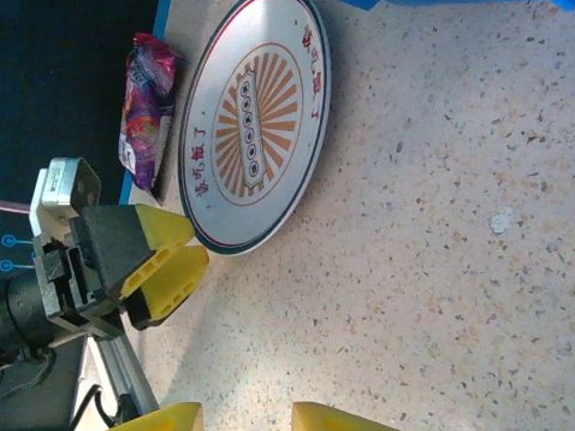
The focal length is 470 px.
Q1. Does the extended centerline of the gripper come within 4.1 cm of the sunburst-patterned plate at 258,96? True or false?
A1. True

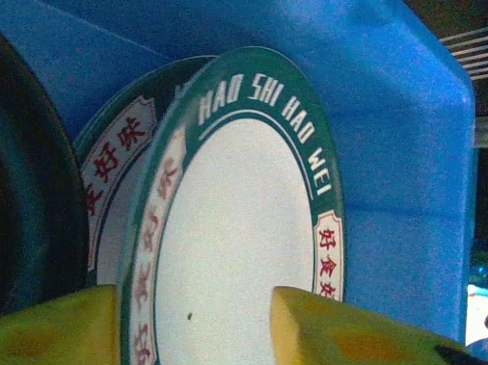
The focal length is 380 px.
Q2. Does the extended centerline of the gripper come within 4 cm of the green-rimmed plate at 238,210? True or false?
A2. True

